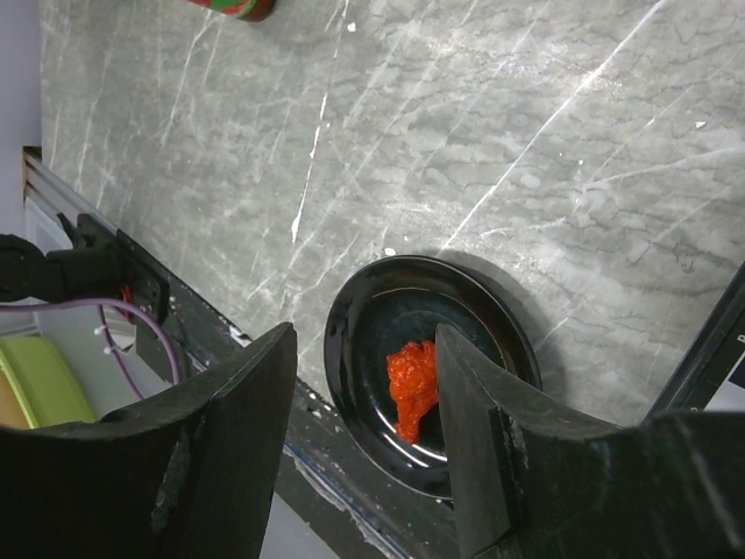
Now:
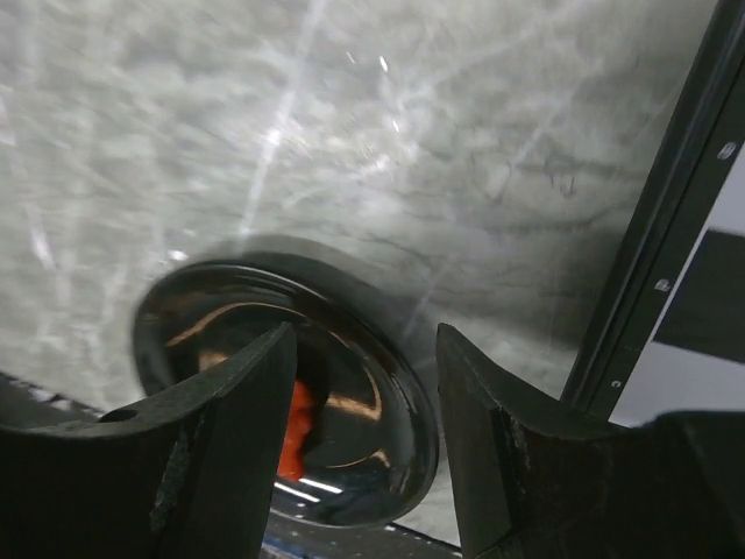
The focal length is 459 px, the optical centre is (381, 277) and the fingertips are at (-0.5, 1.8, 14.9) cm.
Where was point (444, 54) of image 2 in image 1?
[622, 164]
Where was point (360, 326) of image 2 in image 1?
[514, 329]
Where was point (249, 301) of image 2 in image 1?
[436, 290]
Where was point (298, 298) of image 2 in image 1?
[473, 295]
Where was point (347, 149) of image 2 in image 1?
[538, 208]
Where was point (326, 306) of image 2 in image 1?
[491, 305]
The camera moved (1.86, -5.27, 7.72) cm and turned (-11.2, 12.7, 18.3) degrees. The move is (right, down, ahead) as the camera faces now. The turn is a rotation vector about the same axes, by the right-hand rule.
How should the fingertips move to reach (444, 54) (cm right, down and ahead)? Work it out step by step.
Same point in image 1: (622, 164)
Lens distortion: small
Without the rotation = (622, 164) rotated by (11.2, -12.7, -18.3) degrees = (459, 21)
Disparity in y = 21 - 54 = -33 px
Pixels from centre = 21 - 277 = -256 px
Depth = (focal length · move down - pixels from centre · move ahead) / disparity = (459 · (-5.27) - (-256) · 7.72) / (-33) = (-2418.93 - (-1976.32)) / (-33) = -442.61 / (-33) = 13.4 cm
Right of the camera = (x - centre x) · depth / focal length = (444 - 381) · 13.4 / 459 = 1.8 cm
Down from the camera = (y - centre y) · depth / focal length = (54 - 277) · 13.4 / 459 = -6.5 cm
From the fingertips = (right, down, depth) - fingertips = (1.8, -6.5, 13.4) - (-0.5, 1.8, 14.9) = (2.3, -8.3, -1.5) cm
Between the fingers? no
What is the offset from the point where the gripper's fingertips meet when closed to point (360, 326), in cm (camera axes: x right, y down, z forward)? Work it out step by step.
Same point in image 1: (514, 329)
Lens distortion: small
Without the rotation = (514, 329) rotated by (11.2, -12.7, -18.3) degrees = (406, 213)
Disparity in y = 213 - 326 = -113 px
Pixels from centre = 213 - 277 = -64 px
Depth = (focal length · move down - pixels from centre · move ahead) / disparity = (459 · (-5.27) - (-64) · 7.72) / (-113) = (-2418.93 - (-494.08)) / (-113) = -1924.85 / (-113) = 17.0 cm
Right of the camera = (x - centre x) · depth / focal length = (360 - 381) · 17.0 / 459 = -0.8 cm
Down from the camera = (y - centre y) · depth / focal length = (326 - 277) · 17.0 / 459 = 1.8 cm
From the fingertips = (right, down, depth) - fingertips = (-0.8, 1.8, 17.0) - (-0.5, 1.8, 14.9) = (-0.3, 0.0, 2.1) cm
Between the fingers? maybe
